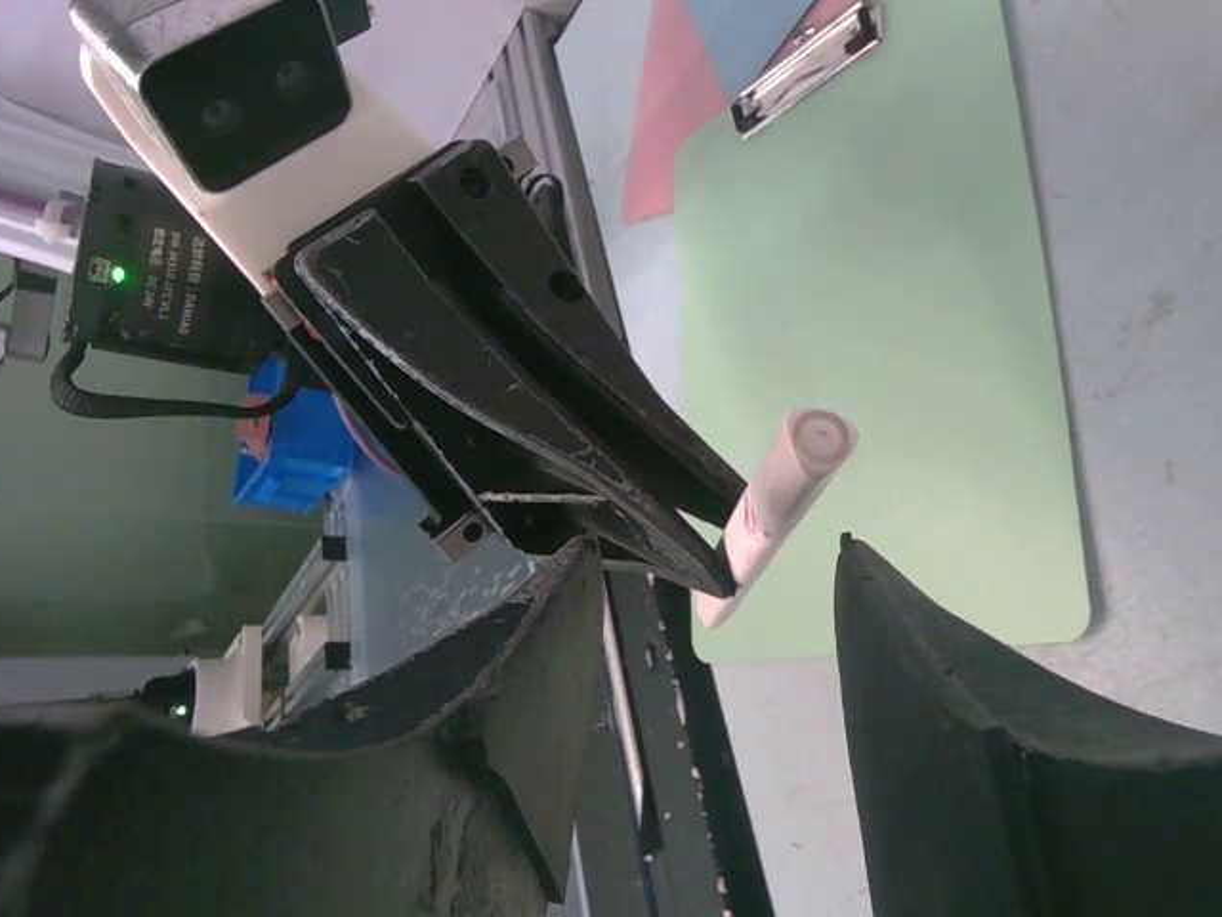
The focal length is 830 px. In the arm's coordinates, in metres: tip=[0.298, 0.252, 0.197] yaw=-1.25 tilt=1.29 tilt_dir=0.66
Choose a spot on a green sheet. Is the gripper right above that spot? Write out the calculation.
Green sheet: pixel (858, 224)
Spot straight below the gripper: (1143, 599)
Error right in the picture ≈ -0.107 m
Error up in the picture ≈ 0.181 m
Picture right, in the arm's axes = (cos(yaw), sin(yaw)) = (cos(-1.25), sin(-1.25)) = (0.315, -0.949)
Picture up, in the arm's axes = (-sin(yaw), cos(yaw)) = (0.949, 0.315)
Move = error right * picture right + error up * picture up = -0.107 * (0.315, -0.949) + 0.181 * (0.949, 0.315) = (0.138, 0.159) m
New position = tip + move = (0.298, 0.252) + (0.138, 0.159) = (0.436, 0.411) m
Length of the move = sqrt(0.138^2 + 0.159^2) = 0.211 m
Lined up (within 0.02 m)? 0.211 >= 0.02, so no
